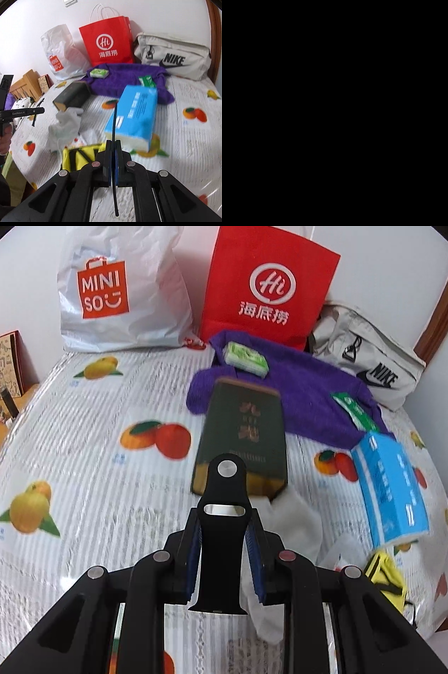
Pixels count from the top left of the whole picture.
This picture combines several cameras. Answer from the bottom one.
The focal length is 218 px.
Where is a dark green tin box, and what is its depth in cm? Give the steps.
Location: (244, 433)
Endpoints: (200, 435), (285, 444)
Span in the image = √((285 − 200)² + (444 − 435)²) = 85 px
Actual span ≈ 7.8 cm
Depth = focal length × actual span / span in the image = 218 × 7.8 / 85 = 20.0 cm
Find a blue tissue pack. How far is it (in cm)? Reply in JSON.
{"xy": [389, 486], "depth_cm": 21.1}
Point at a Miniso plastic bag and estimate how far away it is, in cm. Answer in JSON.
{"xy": [113, 291], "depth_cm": 21.2}
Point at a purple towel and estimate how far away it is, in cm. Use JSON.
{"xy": [297, 390], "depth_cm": 35.6}
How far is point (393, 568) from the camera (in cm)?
17.4
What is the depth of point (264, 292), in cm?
30.5
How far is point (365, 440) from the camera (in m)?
0.27
